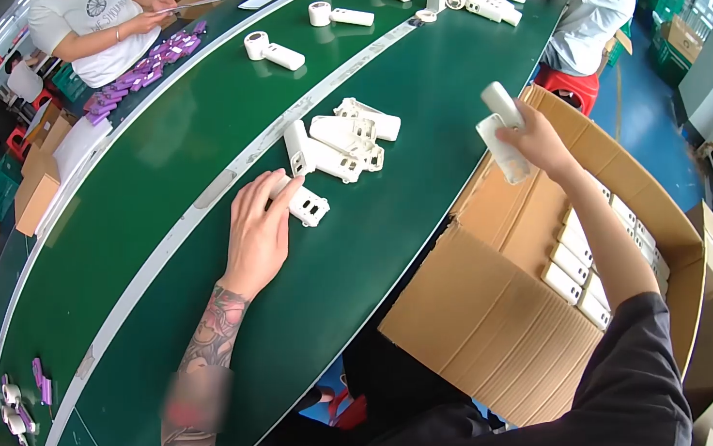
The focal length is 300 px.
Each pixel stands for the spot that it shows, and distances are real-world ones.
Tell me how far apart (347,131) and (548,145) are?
0.301 metres

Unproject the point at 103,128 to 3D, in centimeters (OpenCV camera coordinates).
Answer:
(-69.9, -26.9, 57.3)

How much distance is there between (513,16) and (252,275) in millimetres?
918

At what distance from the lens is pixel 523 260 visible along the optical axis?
51.8 cm

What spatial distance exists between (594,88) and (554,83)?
21.0 cm

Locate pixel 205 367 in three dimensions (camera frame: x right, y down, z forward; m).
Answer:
(-0.176, 0.169, 0.286)

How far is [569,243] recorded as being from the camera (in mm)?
502

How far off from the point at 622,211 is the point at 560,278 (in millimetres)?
290

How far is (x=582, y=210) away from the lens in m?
0.310

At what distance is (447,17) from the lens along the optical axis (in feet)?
2.208

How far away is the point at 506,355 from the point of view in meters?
0.376

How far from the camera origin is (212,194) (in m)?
0.455

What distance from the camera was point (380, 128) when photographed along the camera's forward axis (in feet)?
1.495

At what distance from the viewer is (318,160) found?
0.433 meters

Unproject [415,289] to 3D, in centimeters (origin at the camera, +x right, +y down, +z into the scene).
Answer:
(8.6, 9.6, 41.9)

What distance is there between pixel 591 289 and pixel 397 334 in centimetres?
42.0

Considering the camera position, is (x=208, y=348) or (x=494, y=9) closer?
(x=208, y=348)

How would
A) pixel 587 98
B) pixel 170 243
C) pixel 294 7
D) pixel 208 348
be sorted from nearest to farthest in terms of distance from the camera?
pixel 208 348 < pixel 170 243 < pixel 294 7 < pixel 587 98

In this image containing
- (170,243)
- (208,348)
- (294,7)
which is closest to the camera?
(208,348)

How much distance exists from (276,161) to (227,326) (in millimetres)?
271

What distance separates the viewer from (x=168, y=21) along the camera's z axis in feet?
7.632

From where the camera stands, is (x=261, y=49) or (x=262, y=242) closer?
(x=262, y=242)
